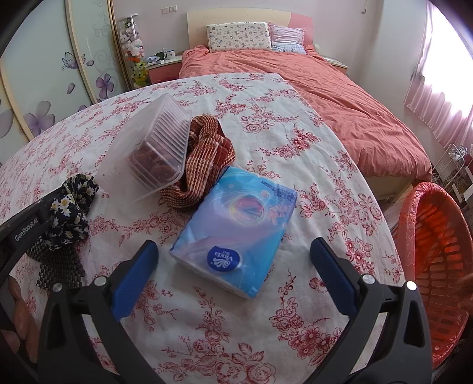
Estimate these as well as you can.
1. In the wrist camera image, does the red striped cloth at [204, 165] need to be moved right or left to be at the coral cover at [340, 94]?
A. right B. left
A. right
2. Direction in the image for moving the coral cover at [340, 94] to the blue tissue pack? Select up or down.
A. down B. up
A. down
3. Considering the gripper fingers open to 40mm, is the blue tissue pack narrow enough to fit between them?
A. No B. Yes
A. No
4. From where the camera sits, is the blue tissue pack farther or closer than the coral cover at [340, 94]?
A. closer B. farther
A. closer
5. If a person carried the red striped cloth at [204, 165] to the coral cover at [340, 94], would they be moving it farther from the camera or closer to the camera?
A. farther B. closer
A. farther
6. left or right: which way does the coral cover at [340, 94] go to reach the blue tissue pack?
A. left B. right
A. left
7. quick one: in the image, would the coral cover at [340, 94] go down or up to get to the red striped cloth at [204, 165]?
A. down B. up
A. down
